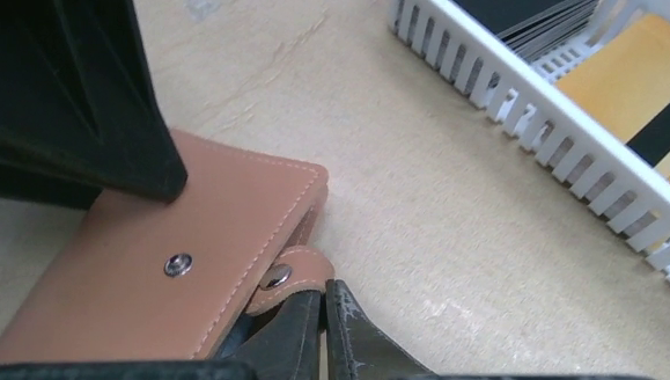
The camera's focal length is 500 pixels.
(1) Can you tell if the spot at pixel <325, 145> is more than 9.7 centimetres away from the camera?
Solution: Yes.
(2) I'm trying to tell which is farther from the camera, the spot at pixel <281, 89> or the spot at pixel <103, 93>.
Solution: spot at pixel <281, 89>
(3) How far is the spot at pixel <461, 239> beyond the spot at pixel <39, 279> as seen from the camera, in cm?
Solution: 3.8
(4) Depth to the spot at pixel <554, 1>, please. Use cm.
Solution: 22.4
